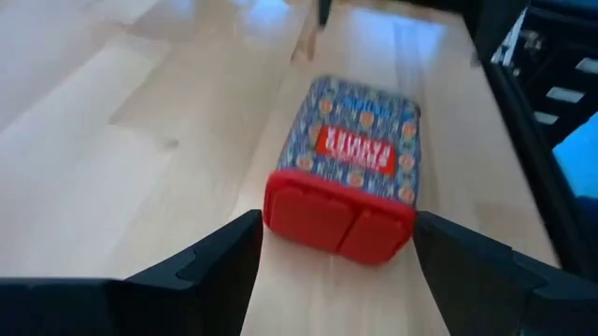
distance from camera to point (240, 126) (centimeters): 20.3
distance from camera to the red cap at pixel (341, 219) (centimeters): 12.5
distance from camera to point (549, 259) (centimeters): 17.4
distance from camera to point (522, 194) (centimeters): 20.3
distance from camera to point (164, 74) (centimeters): 22.5
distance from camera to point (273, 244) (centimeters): 15.5
